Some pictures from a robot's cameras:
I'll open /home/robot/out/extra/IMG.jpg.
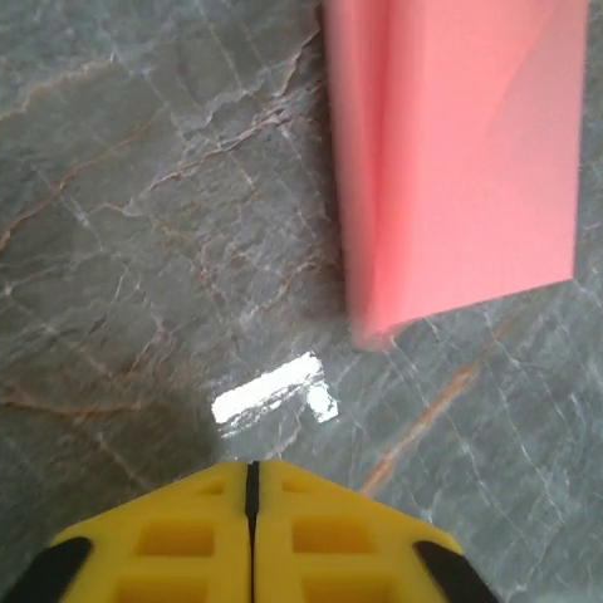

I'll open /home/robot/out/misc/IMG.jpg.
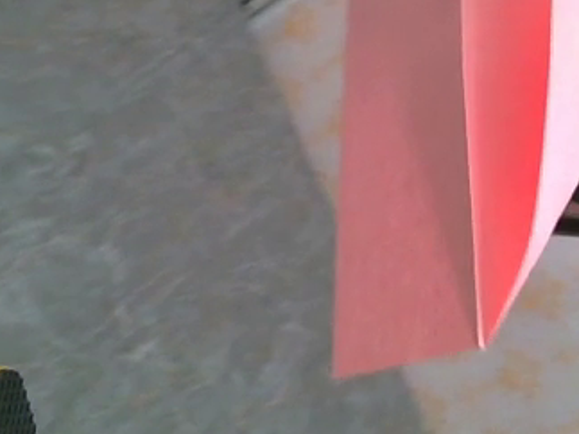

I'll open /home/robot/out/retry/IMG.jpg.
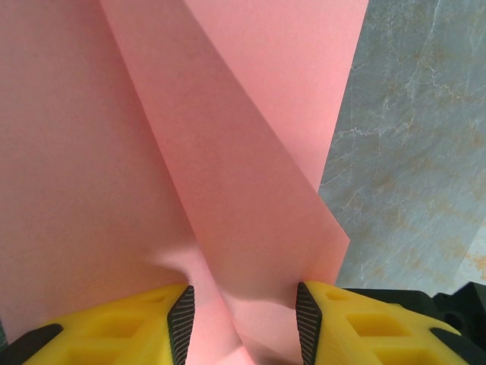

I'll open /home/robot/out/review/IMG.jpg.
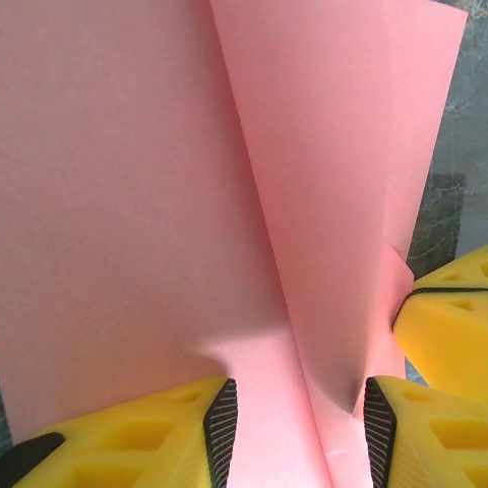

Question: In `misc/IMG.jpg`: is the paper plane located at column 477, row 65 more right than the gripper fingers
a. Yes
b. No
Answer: a.

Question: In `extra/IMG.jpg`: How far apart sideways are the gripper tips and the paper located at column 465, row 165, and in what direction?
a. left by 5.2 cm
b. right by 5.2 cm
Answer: b.

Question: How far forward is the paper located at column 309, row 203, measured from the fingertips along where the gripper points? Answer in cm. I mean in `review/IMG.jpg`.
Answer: 1.0 cm

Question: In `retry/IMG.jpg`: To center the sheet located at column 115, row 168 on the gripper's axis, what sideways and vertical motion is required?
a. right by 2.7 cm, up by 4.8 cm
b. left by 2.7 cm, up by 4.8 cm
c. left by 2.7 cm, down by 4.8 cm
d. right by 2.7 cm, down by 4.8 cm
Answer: b.

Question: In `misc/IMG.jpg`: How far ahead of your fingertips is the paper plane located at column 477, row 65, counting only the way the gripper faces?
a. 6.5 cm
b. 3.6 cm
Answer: a.

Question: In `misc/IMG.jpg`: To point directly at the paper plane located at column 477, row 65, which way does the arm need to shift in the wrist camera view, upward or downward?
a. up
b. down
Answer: a.

